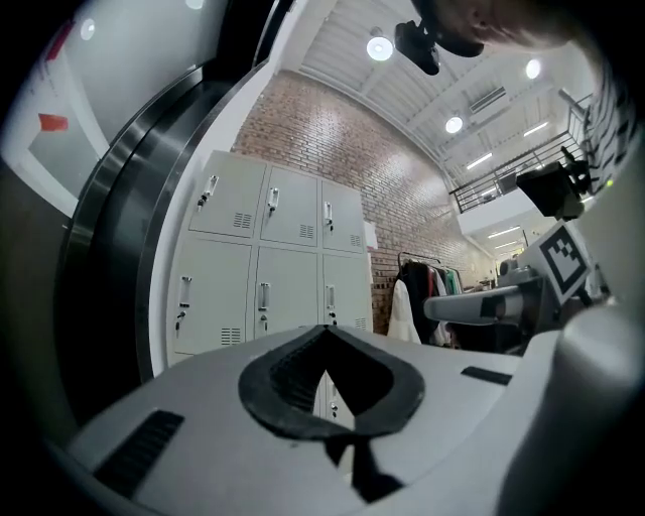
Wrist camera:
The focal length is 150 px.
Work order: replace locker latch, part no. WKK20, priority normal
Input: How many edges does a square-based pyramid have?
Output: Eight edges
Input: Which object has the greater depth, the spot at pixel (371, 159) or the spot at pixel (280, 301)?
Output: The spot at pixel (371, 159).
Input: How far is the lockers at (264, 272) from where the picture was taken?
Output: 22.5 inches.
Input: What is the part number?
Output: The part number is WKK20.
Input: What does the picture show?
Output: It shows a wide-angle view of a bright room with pale lockers against a brick wall, a clothes rack and part of a pale device up close.
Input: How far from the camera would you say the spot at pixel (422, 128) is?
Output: 143.7 inches.
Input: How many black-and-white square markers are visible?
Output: There is one black-and-white square marker.
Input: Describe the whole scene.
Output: A fisheye view shows a tall indoor space with a brick wall, pale metal lockers and a white ceiling with lights. Clothes hang on a rack further back, and a railing runs along an upper level on the right. Pale equipment with a dark ring-shaped part fills the foreground.
